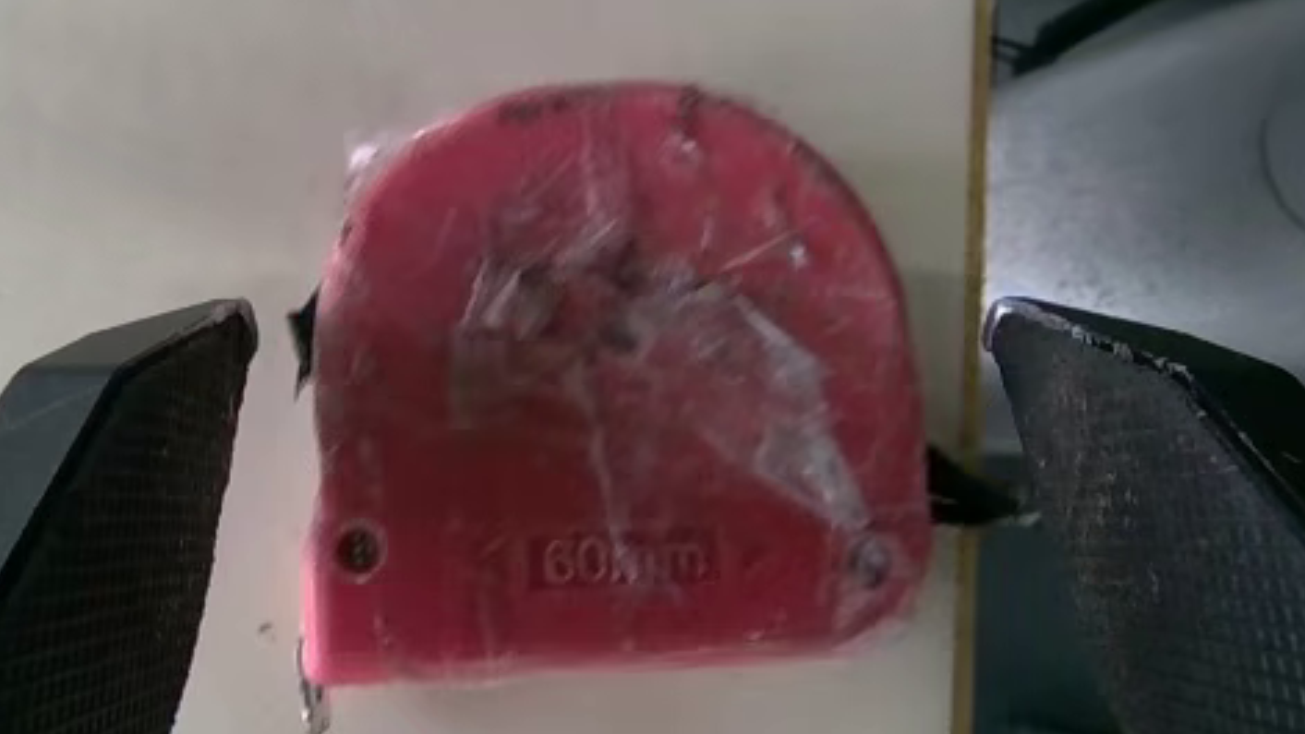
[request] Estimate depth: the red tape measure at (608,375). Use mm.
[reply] about 96 mm
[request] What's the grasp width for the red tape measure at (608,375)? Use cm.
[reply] about 5.4 cm
